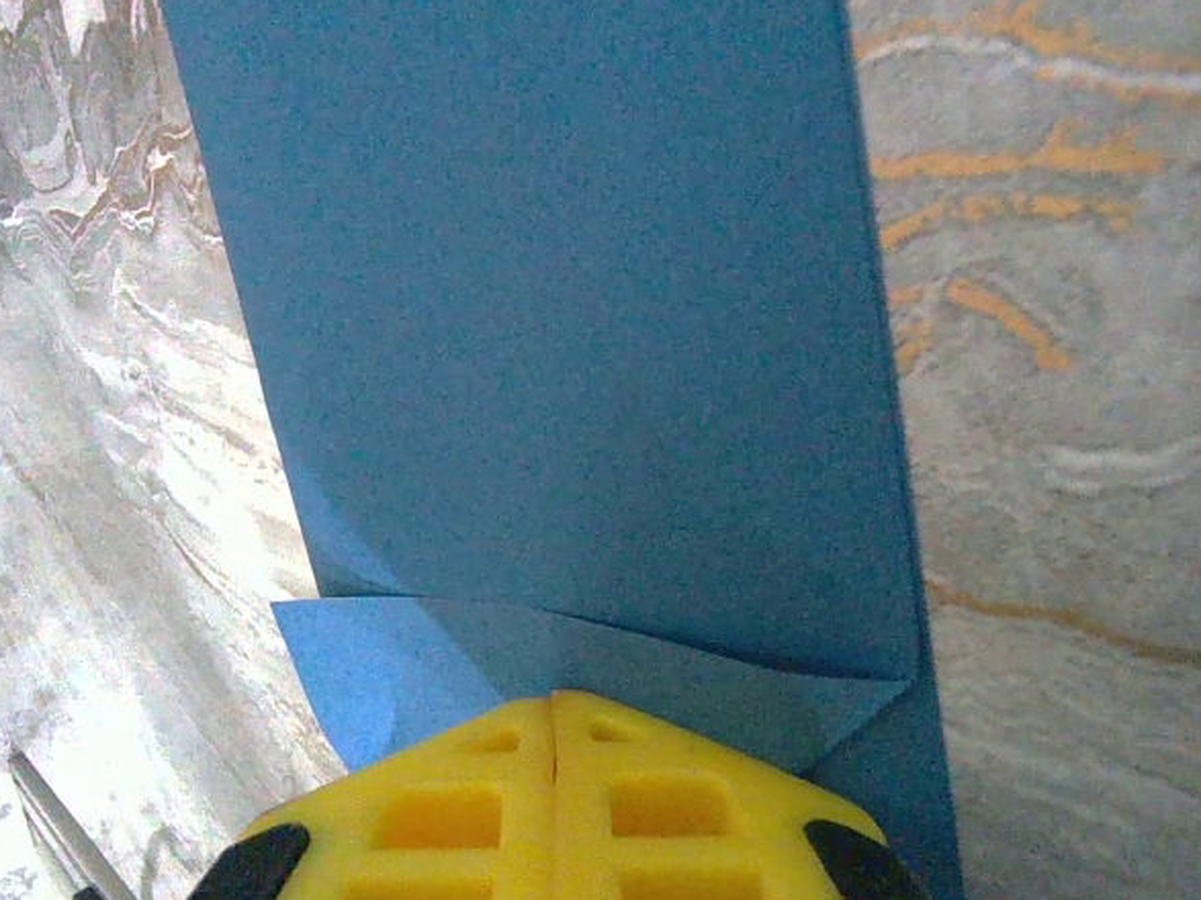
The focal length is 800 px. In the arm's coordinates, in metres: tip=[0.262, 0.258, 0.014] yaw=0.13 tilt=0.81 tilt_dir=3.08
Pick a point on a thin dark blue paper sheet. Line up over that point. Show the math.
Thin dark blue paper sheet: pixel (547, 311)
Spot straight below the gripper: (566, 731)
Error right in the image: about -0.001 m
Error up in the image: about 0.049 m
Image right, in the arm's axes = (cos(yaw), sin(yaw)) = (cos(0.13), sin(0.13)) = (0.992, 0.130)
Image up, in the arm's axes = (-sin(yaw), cos(yaw)) = (-0.130, 0.992)
Move = error right * image right + error up * image up = -0.001 * (0.992, 0.130) + 0.049 * (-0.130, 0.992) = (-0.007, 0.048) m
Target = tip + move = (0.262, 0.258) + (-0.007, 0.048) = (0.255, 0.306) m
Length of the move = sqrt((-0.007)^2 + 0.048^2) = 0.049 m
Lined up before the move (within 0.02 m)? 0.049 >= 0.02, so no
